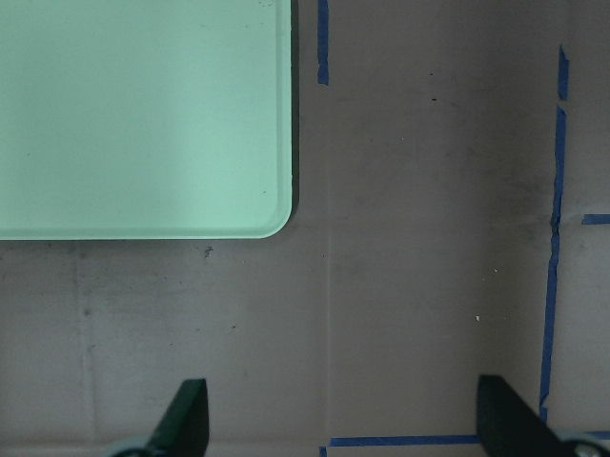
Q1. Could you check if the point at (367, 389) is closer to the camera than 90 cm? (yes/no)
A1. Yes

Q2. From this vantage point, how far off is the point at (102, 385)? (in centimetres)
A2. 45 cm

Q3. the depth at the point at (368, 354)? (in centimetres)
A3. 46 cm

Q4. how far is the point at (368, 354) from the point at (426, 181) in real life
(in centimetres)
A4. 19 cm

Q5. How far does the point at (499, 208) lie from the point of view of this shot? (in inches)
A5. 18 in

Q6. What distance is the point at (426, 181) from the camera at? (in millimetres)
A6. 439 mm

